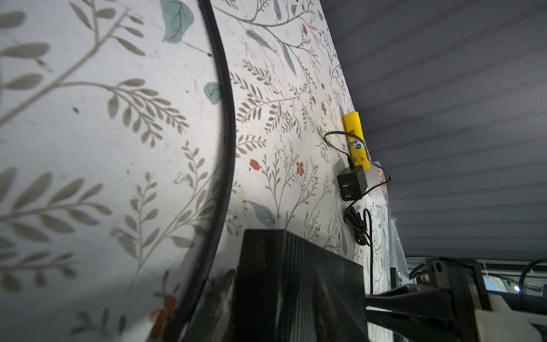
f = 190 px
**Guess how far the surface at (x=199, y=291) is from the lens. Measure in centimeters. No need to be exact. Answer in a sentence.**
I'd estimate 8 centimeters.

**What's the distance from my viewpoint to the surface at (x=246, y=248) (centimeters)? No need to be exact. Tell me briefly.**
Somewhere near 10 centimeters.

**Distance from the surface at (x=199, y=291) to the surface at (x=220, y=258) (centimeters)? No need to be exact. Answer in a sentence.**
My estimate is 2 centimeters.

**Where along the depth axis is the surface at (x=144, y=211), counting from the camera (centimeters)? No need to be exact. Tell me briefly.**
Looks like 7 centimeters.

